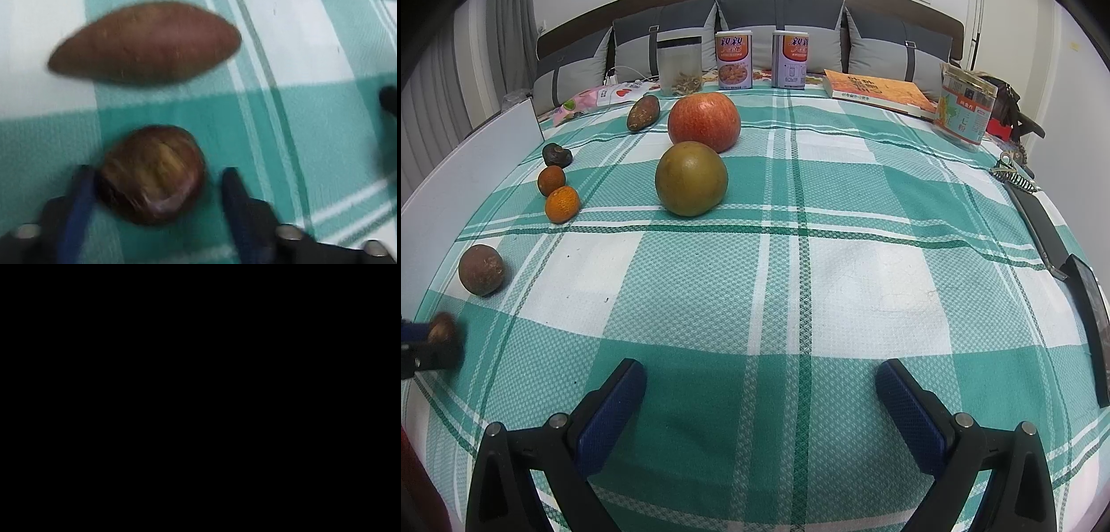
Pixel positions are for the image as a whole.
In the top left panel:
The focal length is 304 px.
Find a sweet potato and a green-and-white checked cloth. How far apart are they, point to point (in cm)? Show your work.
Sweet potato: pixel (145, 44), depth: about 12.1 cm
Green-and-white checked cloth: pixel (2, 114), depth: about 12.8 cm
Offset across the image: about 7.3 cm
Depth offset = 12.8 - 12.1 = 0.7 cm
Straight-line distance = sqrt(offset across the image^2 + depth offset^2) = sqrt(7.3^2 + 0.7^2) = 7.3 cm
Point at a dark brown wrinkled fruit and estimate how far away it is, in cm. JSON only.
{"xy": [152, 173], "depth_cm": 10.9}
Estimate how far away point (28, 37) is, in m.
0.14
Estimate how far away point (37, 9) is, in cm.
15.1
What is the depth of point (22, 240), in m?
0.07
